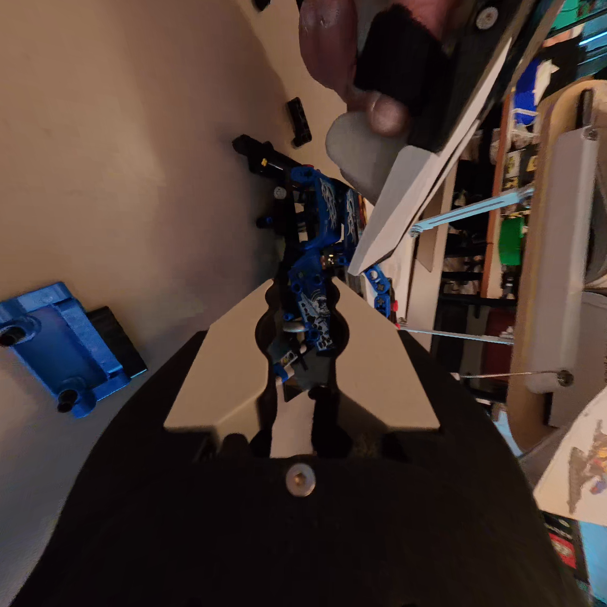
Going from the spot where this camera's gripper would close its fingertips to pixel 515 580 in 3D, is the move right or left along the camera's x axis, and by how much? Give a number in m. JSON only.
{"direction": "right", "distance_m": 0.031}

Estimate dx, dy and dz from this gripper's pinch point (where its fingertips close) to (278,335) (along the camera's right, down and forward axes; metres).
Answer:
(-0.019, 0.039, 0.041)

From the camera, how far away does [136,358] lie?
0.13 meters

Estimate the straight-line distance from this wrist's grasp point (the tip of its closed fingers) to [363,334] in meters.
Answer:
0.07

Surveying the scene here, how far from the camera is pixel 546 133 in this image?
0.734ft

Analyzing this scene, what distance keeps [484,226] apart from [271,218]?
2.08m

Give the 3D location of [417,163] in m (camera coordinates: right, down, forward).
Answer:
(0.047, -0.057, 0.104)

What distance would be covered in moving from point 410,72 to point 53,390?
195mm

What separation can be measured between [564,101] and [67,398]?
0.41 metres

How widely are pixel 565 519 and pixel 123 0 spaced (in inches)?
15.74

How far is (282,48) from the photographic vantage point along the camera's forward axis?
194 millimetres

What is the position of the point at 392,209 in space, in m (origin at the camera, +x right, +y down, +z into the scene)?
(0.041, -0.043, 0.116)

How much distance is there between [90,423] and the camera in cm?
12.5

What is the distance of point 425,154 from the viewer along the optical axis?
10.2 centimetres

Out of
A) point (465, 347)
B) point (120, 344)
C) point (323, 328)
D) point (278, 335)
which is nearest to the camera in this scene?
point (120, 344)

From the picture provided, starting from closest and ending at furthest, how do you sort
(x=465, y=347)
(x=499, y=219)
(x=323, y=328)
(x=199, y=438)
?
(x=199, y=438) < (x=323, y=328) < (x=465, y=347) < (x=499, y=219)

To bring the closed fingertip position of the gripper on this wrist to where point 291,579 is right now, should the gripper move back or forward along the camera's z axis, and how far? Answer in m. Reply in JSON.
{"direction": "back", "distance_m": 0.114}

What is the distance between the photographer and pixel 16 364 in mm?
106

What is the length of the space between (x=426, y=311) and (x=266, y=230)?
1.370 feet

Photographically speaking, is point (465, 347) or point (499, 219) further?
point (499, 219)

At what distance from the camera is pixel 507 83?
121 mm

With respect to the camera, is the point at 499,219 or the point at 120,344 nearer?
the point at 120,344

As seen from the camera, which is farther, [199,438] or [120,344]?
[120,344]

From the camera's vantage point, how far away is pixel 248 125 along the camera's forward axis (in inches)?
7.01

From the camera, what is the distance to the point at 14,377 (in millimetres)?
105

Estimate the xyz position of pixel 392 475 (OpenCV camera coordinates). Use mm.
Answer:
(18, 34, 50)

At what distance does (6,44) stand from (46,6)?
0.03 meters
